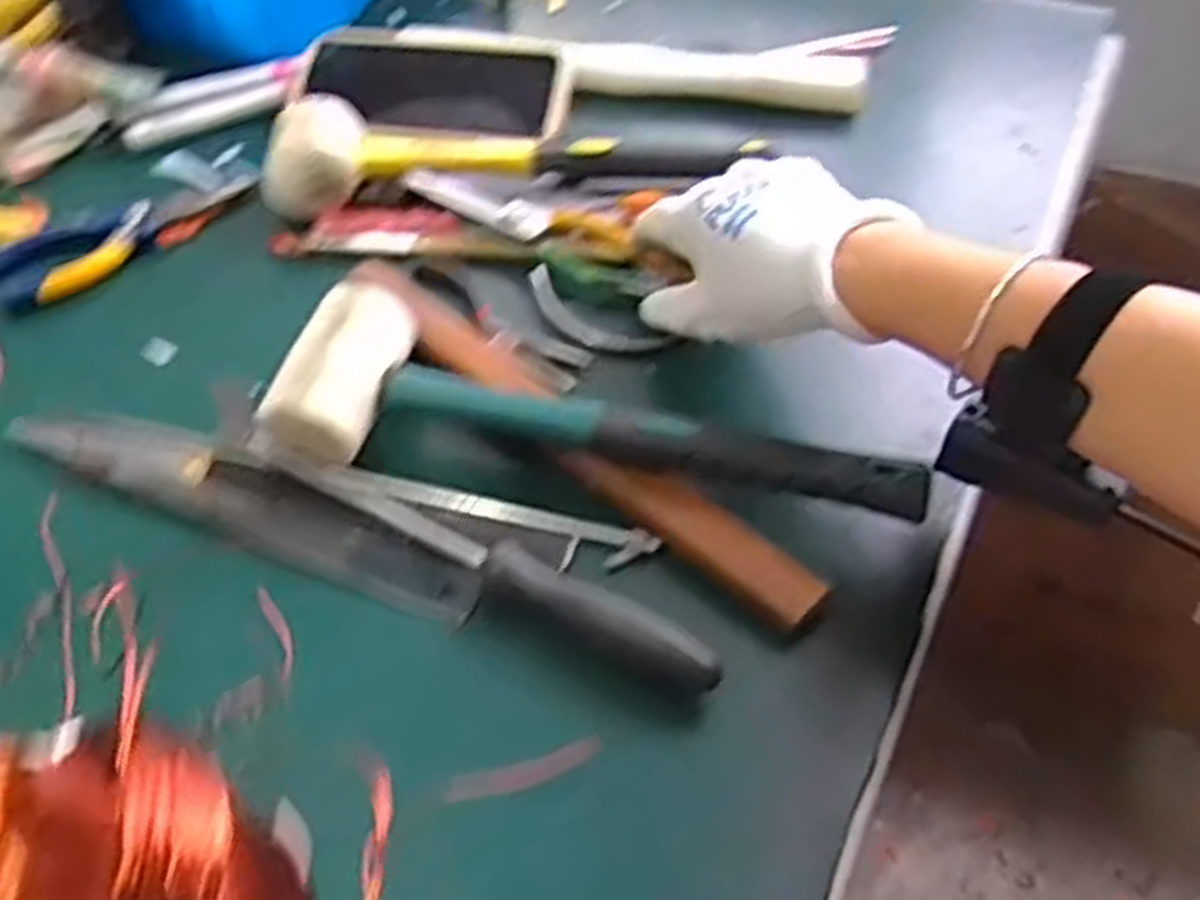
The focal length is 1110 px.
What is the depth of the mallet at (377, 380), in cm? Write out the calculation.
Edges: (308, 321), (925, 521)
Actual size ≈ 28.2 cm
Apparent size = √((925 − 308)² + (521 − 321)²) = 649 px
Distance = focal length × actual size ÷ apparent size = 1110 × 28.2 ÷ 649 = 48.2 cm
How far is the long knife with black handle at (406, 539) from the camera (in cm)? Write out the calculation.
Edges: (23, 418), (721, 679)
Actual size ≈ 31.4 cm
Apparent size = √((721 − 23)² + (679 − 418)²) = 745 px
Distance = focal length × actual size ÷ apparent size = 1110 × 31.4 ÷ 745 = 46.8 cm
